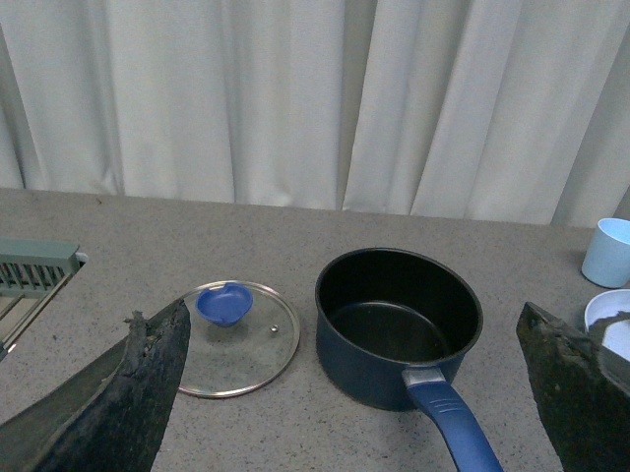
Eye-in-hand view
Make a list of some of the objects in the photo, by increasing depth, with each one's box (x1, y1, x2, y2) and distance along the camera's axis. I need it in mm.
- glass pot lid: [179, 280, 300, 398]; 457 mm
- black saucepan: [316, 249, 502, 472]; 471 mm
- white plate: [585, 289, 630, 361]; 483 mm
- light blue cup: [582, 218, 630, 288]; 563 mm
- grey dish rack: [0, 238, 82, 361]; 579 mm

